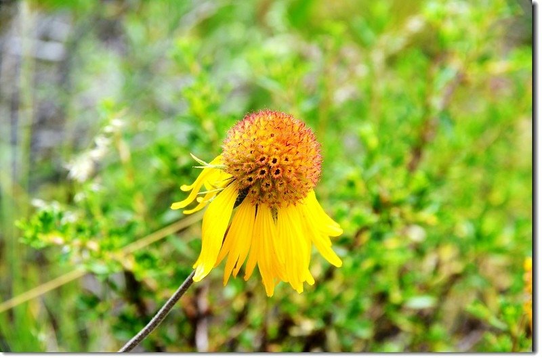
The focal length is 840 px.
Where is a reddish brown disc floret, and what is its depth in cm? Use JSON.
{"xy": [272, 158], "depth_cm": 20.2}
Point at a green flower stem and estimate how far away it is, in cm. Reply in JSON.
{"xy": [158, 315], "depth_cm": 19.3}
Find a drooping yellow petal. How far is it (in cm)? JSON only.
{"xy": [214, 230], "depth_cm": 20.4}
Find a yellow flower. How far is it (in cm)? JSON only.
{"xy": [263, 202], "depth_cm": 20.1}
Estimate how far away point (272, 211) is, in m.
0.203
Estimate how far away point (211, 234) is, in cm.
20.5
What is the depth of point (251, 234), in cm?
20.3
